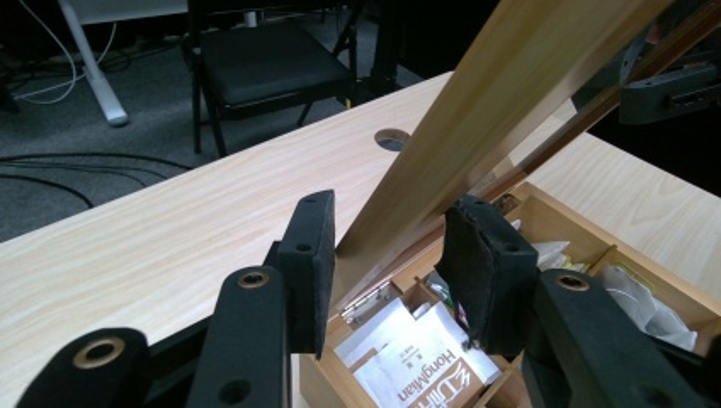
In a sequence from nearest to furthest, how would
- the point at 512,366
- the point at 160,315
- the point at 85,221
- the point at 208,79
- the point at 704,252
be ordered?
the point at 512,366 < the point at 160,315 < the point at 85,221 < the point at 704,252 < the point at 208,79

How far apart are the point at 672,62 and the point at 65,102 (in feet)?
6.310

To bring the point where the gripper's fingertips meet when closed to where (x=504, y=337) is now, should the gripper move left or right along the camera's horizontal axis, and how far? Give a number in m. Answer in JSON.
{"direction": "right", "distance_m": 0.021}

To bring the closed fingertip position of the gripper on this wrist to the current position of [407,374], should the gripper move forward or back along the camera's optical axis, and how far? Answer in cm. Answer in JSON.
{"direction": "forward", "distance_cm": 8.0}

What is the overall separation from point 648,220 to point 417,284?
330 millimetres

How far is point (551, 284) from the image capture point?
6.8cm

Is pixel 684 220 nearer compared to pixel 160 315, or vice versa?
pixel 160 315

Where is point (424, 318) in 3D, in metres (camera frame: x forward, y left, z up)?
(0.212, -0.037, -0.066)

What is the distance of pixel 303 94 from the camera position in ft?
3.272

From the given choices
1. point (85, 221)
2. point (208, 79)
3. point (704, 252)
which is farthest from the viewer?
point (208, 79)

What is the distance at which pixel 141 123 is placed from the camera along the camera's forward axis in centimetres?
145.8

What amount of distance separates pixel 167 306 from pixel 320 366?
6.10 inches

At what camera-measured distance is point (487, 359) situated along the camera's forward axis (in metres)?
0.200

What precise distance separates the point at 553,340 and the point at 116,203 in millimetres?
384

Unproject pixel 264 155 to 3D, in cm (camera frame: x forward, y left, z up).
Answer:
(41.5, 10.8, 5.5)

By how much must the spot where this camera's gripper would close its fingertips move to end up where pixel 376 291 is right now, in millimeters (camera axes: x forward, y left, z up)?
(105, 0, -44)

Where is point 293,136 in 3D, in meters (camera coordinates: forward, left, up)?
(0.445, 0.081, 0.081)

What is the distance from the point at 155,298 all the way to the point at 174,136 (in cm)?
131.5

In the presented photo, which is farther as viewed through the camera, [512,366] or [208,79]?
[208,79]

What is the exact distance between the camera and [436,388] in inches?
7.52

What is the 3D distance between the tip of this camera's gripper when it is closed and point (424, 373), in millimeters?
118

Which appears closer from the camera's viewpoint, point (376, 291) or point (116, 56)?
point (376, 291)

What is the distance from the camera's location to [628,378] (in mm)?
48

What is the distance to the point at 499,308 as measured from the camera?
0.077 m

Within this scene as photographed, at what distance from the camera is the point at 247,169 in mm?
395

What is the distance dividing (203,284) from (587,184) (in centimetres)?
43.0

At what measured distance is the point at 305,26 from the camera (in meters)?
2.330
